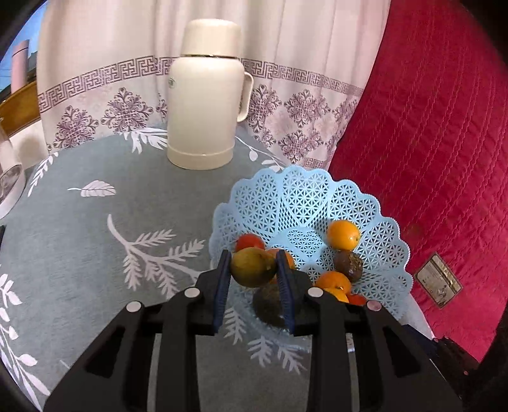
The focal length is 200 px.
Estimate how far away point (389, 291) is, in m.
0.150
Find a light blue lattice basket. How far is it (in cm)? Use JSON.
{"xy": [290, 208], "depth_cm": 24.8}
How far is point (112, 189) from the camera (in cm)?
23.8
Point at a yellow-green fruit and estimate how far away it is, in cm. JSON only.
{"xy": [253, 266], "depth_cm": 10.9}
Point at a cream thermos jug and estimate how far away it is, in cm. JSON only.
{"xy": [210, 86], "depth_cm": 23.0}
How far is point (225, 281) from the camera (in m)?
0.095
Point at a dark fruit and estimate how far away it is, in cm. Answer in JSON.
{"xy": [348, 262], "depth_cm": 18.1}
